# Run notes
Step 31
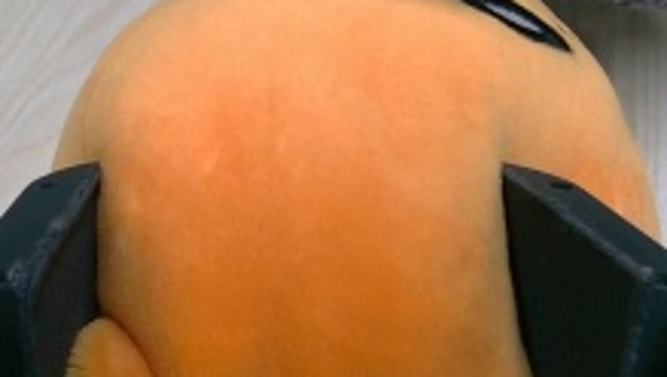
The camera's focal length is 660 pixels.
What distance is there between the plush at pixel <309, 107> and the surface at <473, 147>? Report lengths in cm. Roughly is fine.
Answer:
2 cm
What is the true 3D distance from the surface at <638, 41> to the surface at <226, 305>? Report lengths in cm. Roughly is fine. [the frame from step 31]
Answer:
21 cm
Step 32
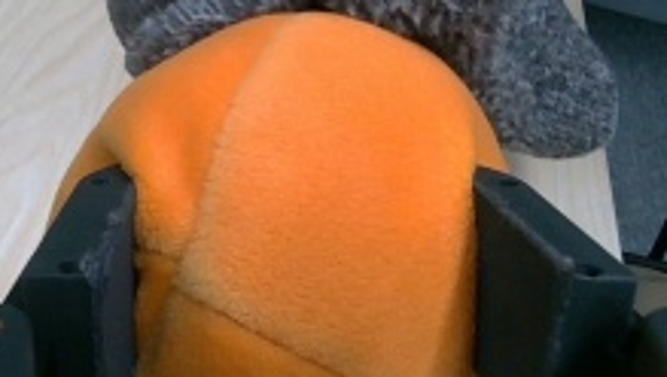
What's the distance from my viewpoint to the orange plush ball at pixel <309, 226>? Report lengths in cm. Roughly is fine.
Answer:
9 cm
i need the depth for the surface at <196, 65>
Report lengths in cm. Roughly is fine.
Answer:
10 cm
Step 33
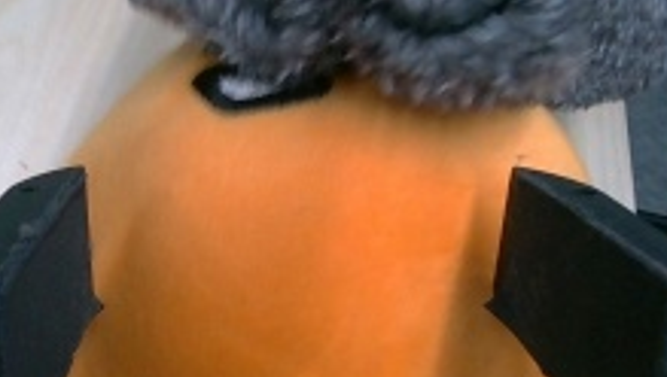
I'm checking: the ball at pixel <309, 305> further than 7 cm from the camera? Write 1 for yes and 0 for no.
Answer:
1
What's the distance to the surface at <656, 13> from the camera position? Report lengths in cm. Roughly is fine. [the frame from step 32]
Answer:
148 cm
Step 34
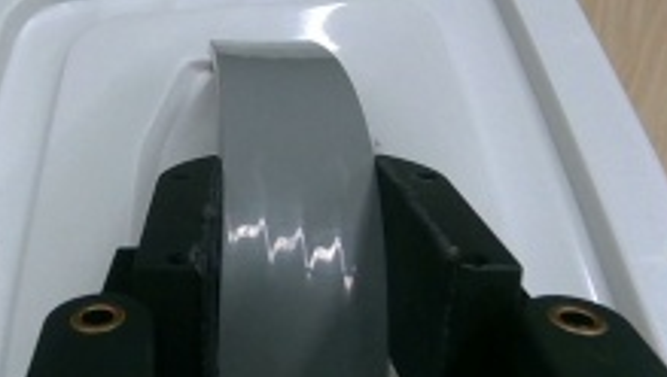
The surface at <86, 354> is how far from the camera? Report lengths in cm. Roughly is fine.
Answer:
6 cm
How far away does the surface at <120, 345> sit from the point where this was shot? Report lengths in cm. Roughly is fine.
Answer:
7 cm
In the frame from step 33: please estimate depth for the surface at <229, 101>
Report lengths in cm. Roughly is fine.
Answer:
13 cm
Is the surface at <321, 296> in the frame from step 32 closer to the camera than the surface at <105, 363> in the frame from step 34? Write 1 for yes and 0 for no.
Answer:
0
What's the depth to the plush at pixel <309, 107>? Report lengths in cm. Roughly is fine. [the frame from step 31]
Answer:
8 cm
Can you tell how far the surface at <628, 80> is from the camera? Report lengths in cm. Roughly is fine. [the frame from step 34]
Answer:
34 cm
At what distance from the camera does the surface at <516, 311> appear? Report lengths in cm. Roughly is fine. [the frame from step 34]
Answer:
8 cm
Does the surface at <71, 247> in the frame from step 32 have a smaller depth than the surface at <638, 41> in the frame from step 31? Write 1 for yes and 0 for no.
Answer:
1
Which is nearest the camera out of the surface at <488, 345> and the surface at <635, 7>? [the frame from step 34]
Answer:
the surface at <488, 345>
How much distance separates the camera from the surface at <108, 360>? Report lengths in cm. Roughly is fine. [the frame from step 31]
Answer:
8 cm
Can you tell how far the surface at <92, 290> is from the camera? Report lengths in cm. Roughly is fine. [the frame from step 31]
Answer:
8 cm
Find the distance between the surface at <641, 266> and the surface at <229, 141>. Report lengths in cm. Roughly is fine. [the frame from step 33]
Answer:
8 cm
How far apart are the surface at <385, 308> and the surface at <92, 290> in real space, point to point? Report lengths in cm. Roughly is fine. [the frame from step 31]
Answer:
4 cm
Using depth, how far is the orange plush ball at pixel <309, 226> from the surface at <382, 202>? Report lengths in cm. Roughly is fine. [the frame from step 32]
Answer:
1 cm
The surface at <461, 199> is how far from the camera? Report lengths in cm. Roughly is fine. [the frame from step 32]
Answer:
9 cm
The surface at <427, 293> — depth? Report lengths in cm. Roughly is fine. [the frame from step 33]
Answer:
10 cm
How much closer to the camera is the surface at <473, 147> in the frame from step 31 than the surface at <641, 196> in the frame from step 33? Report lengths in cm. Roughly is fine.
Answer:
99 cm
